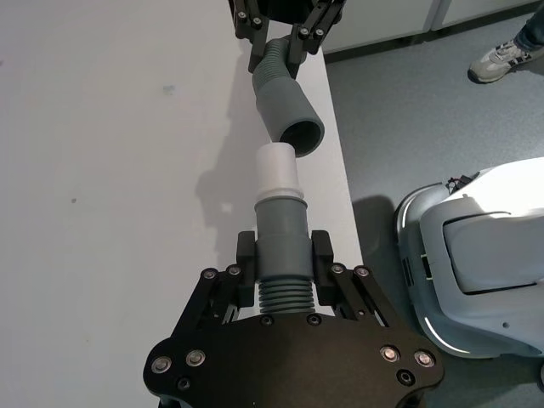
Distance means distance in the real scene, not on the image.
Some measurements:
Operator: How far is the point at 207,87 to the point at 342,359? Don't use digits.
Robot: Three hundred thirty-three millimetres.
Operator: Depth to the point at 191,121, please. Don't use digits.
Robot: Three hundred sixty-three millimetres.
Operator: The point at 342,359 is how far from the camera? Don't use digits.
Robot: One hundred fourteen millimetres.
Operator: Depth of the point at 207,87 from the viewer? Don't use digits.
Robot: Three hundred seventy-four millimetres.
Operator: The point at 178,331 is how far from the camera? Don't use digits.
Robot: One hundred thirty-seven millimetres.
Operator: Is the point at 490,288 nearer to the point the photo was taken from than the point at 167,43? (Y/N)
Robot: N.
